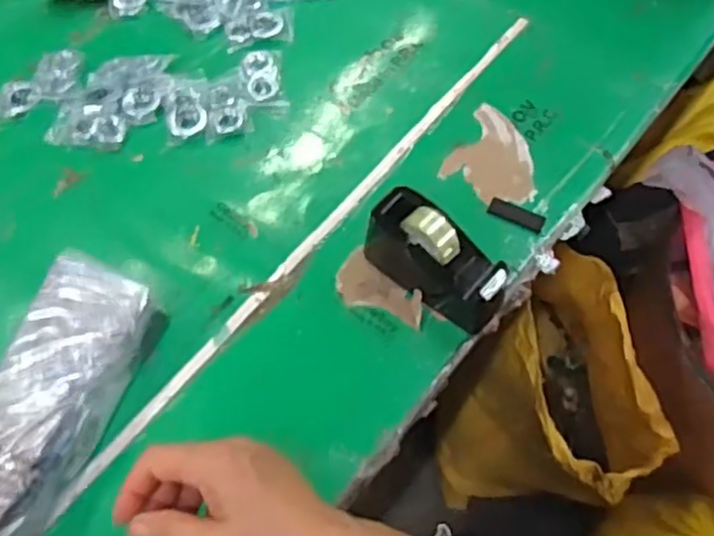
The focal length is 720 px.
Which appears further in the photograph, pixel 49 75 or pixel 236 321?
pixel 49 75

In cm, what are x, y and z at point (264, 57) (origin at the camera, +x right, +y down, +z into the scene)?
(-8.8, -19.9, 68.3)

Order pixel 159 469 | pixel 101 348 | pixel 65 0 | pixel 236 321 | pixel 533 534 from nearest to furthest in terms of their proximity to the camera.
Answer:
pixel 159 469 → pixel 101 348 → pixel 236 321 → pixel 65 0 → pixel 533 534

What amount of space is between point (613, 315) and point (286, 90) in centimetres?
40.2

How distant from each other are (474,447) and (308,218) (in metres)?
0.53

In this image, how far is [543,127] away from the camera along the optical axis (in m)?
0.65

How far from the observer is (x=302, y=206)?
61.4 centimetres

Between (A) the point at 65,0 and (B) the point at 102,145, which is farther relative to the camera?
(A) the point at 65,0

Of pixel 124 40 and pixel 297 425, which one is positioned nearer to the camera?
pixel 297 425

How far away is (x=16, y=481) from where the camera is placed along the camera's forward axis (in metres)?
0.47

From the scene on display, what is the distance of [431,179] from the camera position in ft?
2.04

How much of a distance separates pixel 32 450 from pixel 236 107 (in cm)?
33.6

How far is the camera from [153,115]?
65.7 centimetres

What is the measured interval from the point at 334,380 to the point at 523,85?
329 millimetres

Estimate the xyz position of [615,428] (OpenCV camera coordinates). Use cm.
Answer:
(29.6, 18.4, 82.8)

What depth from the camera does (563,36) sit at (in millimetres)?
694

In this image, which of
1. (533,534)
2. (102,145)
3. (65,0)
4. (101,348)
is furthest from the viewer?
(533,534)

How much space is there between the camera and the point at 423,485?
109.5 centimetres

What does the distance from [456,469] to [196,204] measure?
1.996ft

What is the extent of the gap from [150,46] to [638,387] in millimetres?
595

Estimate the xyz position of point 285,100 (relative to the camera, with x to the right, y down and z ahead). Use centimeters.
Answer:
(-6.6, -15.4, 66.4)

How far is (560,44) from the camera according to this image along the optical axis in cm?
68.9

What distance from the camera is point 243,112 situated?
0.65 meters
